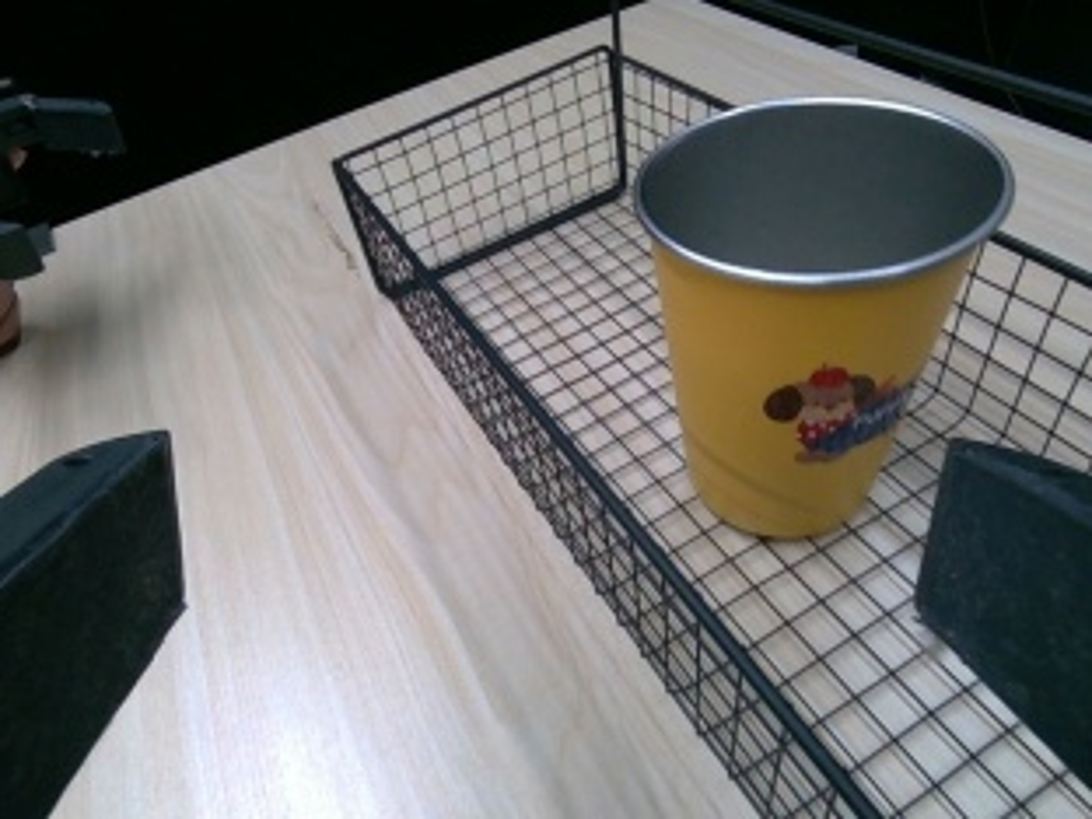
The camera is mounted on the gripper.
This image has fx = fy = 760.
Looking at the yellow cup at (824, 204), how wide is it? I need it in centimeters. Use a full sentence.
The breadth of the yellow cup at (824, 204) is about 7.7 cm.
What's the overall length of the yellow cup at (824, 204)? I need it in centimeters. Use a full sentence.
A ruler laid along the yellow cup at (824, 204) would read about 11.6 cm.
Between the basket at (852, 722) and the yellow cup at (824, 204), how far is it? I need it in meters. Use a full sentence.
Between the yellow cup at (824, 204) and the basket at (852, 722), the distance is 0.147 m.
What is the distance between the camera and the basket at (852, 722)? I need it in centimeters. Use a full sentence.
The distance from the camera to the basket at (852, 722) is 20.3 cm.
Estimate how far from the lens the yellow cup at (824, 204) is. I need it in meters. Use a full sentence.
In camera coordinates, the yellow cup at (824, 204) has a depth of 0.226 m.
